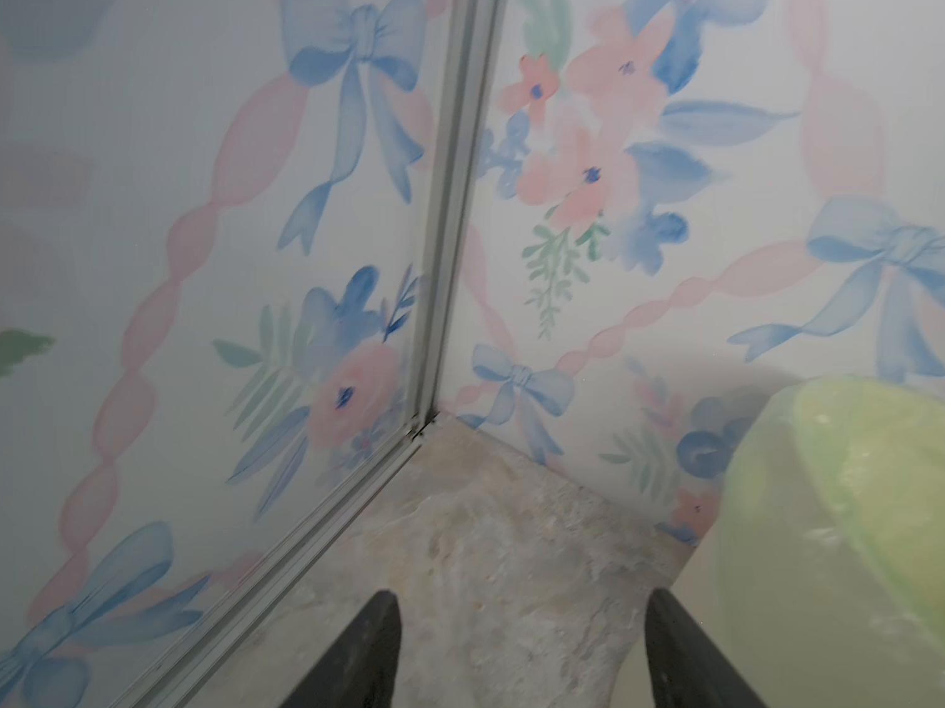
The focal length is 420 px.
Q1. Side of the pale green-lined plastic bin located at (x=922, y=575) with respect to the end effector: left or right?
A1. Right

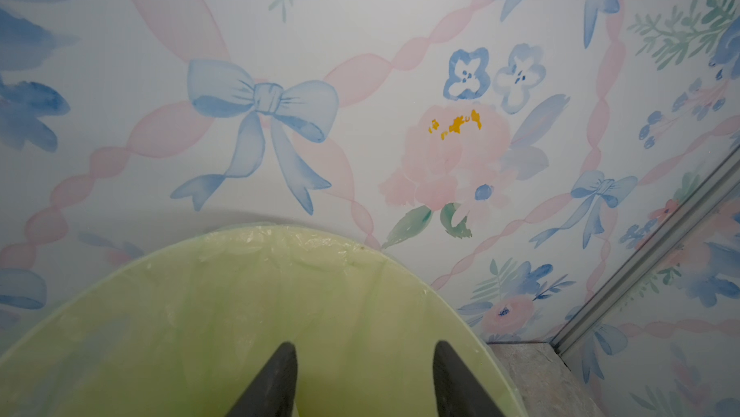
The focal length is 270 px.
Q2. Side of the pale green-lined plastic bin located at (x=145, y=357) with respect to the end effector: left or right?
A2. Left

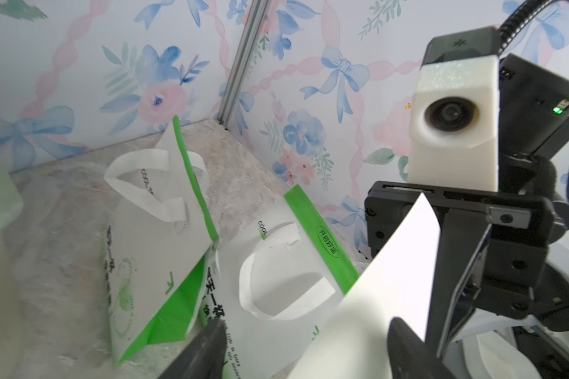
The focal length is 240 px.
Q3. Side of the green-and-white bag located at (x=160, y=234) with respect to the end effector: left or right?
A3. Left

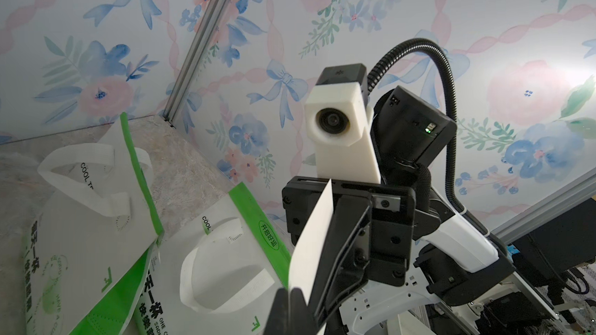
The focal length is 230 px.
Q4. Side of the green-and-white bag located at (x=97, y=227) with respect to the end effector: left or right?
A4. Left

